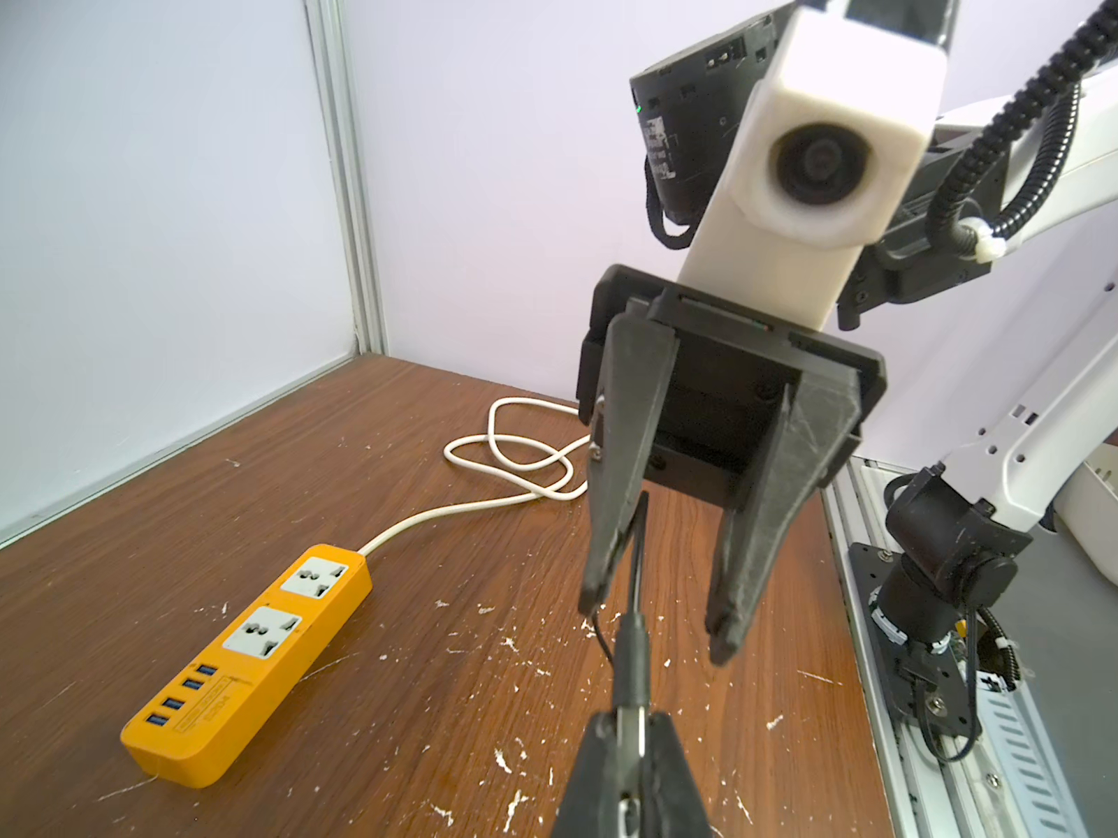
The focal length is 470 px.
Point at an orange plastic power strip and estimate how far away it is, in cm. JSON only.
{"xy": [200, 720], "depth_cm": 27.4}
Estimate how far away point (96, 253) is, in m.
0.41
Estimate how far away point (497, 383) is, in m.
0.71
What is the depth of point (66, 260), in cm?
39.6
